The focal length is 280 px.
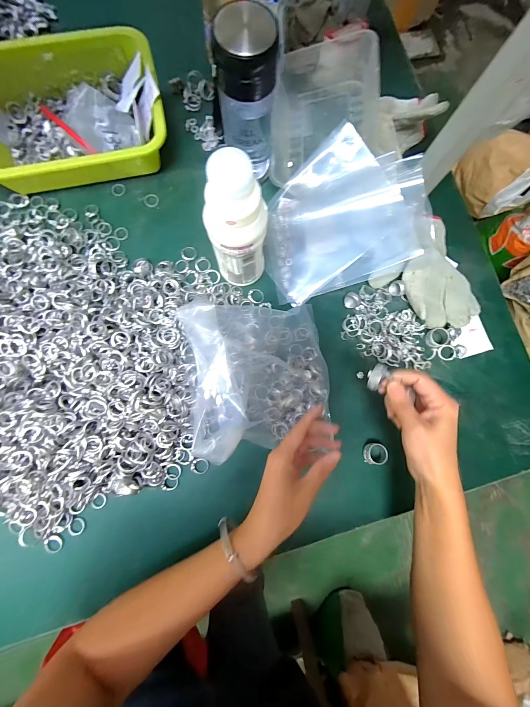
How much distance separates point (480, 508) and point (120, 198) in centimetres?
151.9

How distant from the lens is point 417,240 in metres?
0.385

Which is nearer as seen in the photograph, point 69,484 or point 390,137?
point 69,484

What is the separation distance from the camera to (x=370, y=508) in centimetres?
38.6

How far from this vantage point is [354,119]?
43.2 centimetres

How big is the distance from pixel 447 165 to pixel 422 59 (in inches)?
62.83

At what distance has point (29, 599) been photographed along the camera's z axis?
36.7 centimetres

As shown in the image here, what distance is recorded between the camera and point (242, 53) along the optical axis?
0.930 ft

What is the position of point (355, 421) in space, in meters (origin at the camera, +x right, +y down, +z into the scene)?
(0.130, 0.098, 0.409)

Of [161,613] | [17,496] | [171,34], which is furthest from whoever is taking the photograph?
[171,34]

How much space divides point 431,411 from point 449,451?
4.0 cm

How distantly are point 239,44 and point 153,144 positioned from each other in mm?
166

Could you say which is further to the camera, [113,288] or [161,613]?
[113,288]

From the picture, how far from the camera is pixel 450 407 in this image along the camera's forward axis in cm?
27.9

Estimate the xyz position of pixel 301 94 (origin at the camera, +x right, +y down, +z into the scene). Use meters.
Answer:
(0.060, -0.425, 0.464)

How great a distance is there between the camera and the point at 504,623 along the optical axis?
3.715 ft

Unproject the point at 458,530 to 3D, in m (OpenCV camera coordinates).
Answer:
(0.187, 0.172, 0.275)

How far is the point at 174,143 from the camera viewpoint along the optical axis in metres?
0.449

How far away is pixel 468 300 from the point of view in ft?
1.357

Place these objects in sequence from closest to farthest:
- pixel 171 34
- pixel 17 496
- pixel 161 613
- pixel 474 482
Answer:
pixel 161 613 < pixel 17 496 < pixel 474 482 < pixel 171 34

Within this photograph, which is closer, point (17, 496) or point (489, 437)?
point (17, 496)

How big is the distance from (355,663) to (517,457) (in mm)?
906

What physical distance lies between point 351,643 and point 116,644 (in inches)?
38.95
